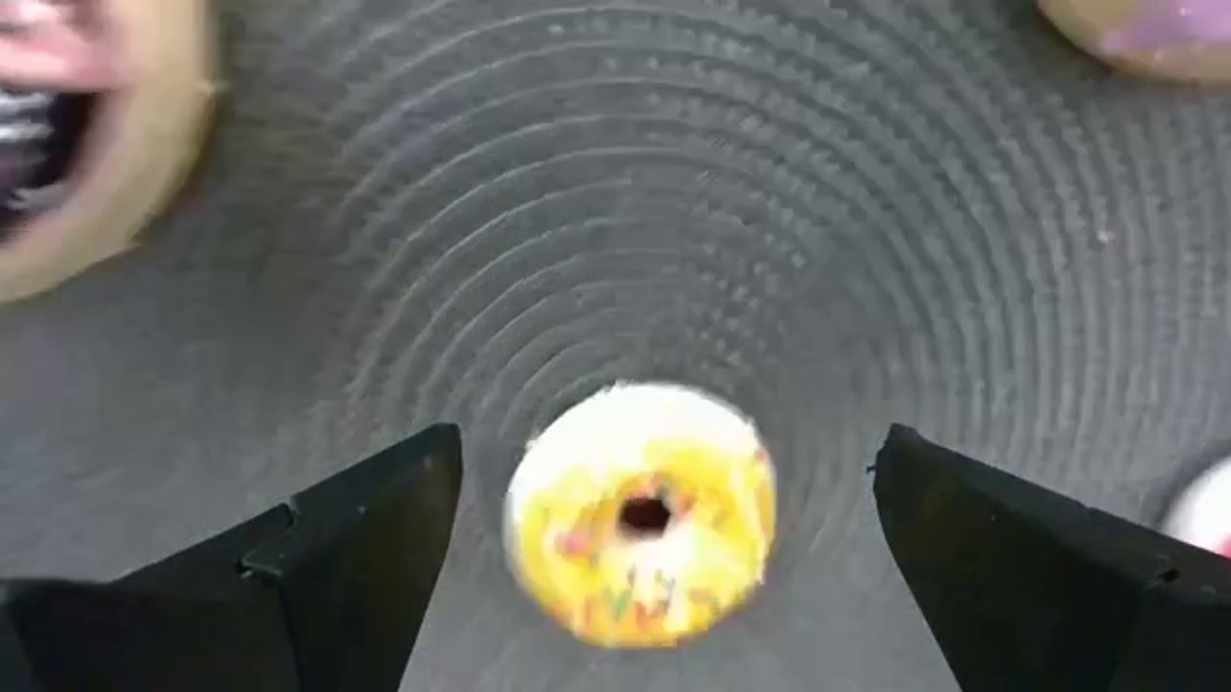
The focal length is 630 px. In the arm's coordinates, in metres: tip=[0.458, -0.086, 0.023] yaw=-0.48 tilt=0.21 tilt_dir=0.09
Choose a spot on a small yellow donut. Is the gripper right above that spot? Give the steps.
Small yellow donut: at (639, 514)
Where the gripper would land: (677, 459)
Offset right in the picture ≈ -0.008 m
Offset up in the picture ≈ -0.003 m
Picture right, in the arm's axes = (cos(yaw), sin(yaw)) = (cos(-0.48), sin(-0.48)) = (0.887, -0.462)
Picture up, in the arm's axes = (-sin(yaw), cos(yaw)) = (0.462, 0.887)
Move = offset right × picture right + offset up × picture up = -0.008 × (0.887, -0.462) + (-0.003) × (0.462, 0.887) = (-0.008, 0.001) m
Target = tip + move = (0.458, -0.086) + (-0.008, 0.001) = (0.450, -0.085) m
Length of the move = √((-0.008)² + 0.001²) = 0.008 m
Lined up (within 0.02 m)? 0.008 < 0.02, so yes
